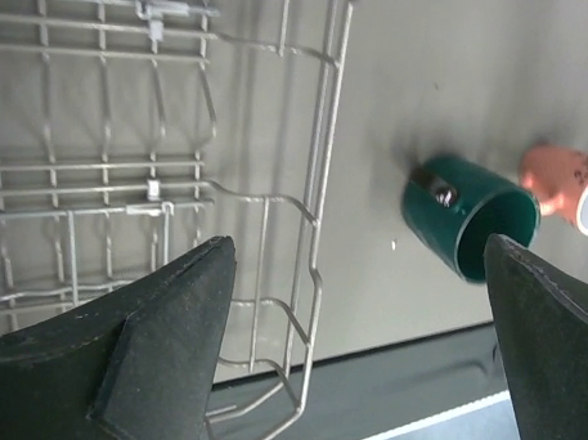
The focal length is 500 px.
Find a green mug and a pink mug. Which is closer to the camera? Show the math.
Green mug: at (458, 202), depth ≈ 38.5 cm
Pink mug: at (578, 185), depth ≈ 43.5 cm
Depths: 38.5 < 43.5
Closer: green mug
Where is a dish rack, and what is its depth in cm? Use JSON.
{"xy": [140, 53], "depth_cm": 30.6}
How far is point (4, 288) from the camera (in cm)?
32.0
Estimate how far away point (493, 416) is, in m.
0.670
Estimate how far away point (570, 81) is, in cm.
49.4
